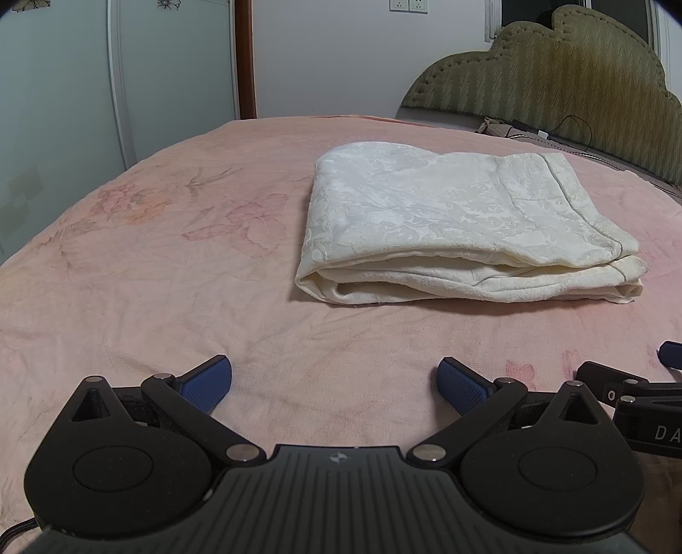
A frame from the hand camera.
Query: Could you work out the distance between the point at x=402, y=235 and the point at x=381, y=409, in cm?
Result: about 8 cm
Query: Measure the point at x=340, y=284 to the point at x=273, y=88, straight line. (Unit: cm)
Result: about 154 cm
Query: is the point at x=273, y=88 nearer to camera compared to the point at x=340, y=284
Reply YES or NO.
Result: NO
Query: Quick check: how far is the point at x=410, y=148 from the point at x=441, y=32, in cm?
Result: about 130 cm
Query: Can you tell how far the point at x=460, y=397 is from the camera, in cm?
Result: about 11 cm
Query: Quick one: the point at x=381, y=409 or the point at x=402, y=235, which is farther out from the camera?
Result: the point at x=402, y=235
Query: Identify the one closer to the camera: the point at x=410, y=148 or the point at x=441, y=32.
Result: the point at x=410, y=148
